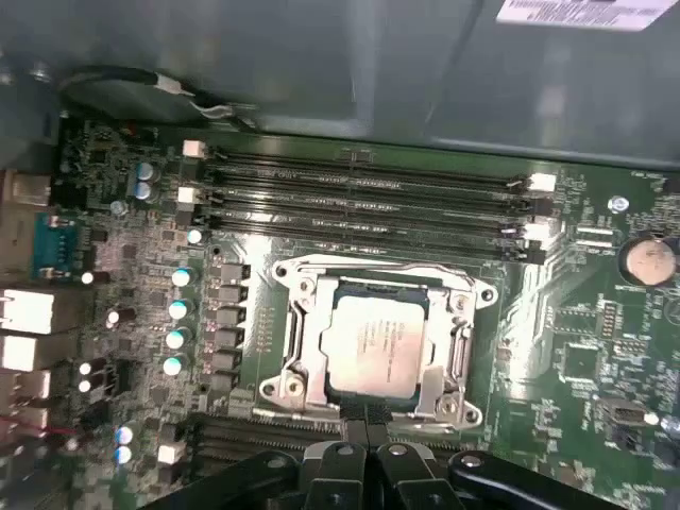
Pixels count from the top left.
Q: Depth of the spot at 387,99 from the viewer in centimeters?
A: The spot at 387,99 appears at a camera distance of 14.6 centimeters.
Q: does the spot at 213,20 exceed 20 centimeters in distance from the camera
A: no
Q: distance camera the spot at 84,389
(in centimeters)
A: The distance between the camera and the spot at 84,389 comes out to 19.5 centimeters.
